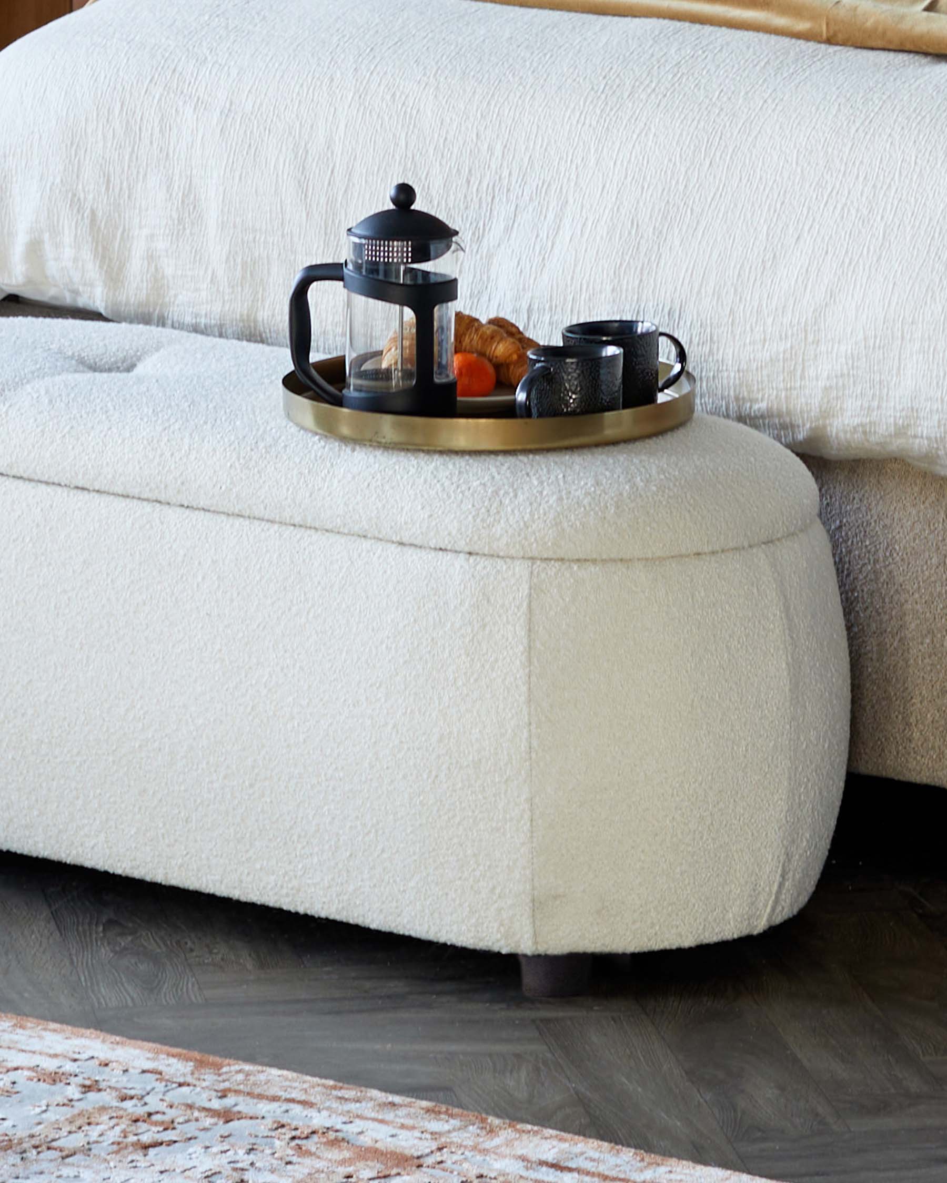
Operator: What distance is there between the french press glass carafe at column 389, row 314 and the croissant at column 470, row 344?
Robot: ~0.3 feet
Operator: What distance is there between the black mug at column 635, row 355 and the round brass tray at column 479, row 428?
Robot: ~0.7 feet
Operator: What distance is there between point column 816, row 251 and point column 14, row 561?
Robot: ~2.9 feet
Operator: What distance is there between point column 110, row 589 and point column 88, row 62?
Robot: ~2.7 feet
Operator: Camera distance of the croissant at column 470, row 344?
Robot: ~9.3 feet
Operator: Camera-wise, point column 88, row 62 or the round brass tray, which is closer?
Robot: The round brass tray
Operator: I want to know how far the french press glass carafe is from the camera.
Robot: ~9.2 feet
